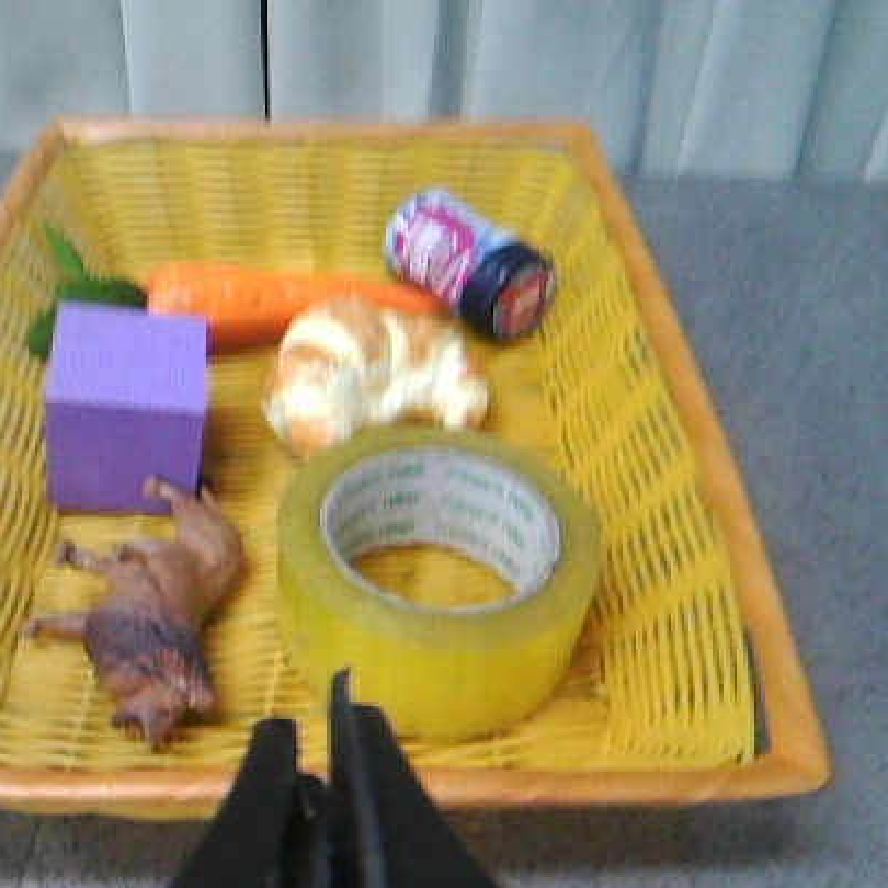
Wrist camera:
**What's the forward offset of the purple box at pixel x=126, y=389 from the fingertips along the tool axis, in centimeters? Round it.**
30 cm

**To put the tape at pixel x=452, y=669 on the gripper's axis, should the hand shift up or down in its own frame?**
Down

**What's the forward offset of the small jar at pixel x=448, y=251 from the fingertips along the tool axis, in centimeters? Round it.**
42 cm

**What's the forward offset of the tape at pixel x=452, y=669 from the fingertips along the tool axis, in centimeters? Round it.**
20 cm

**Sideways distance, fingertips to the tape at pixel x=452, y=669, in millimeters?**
Right: 42 mm

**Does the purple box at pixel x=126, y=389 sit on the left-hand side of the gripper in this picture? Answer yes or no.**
Yes

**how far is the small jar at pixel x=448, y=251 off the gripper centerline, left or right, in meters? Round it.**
Right: 0.06 m

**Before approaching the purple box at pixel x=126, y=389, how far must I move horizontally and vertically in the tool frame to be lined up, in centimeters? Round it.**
Left: 7 cm / down: 3 cm

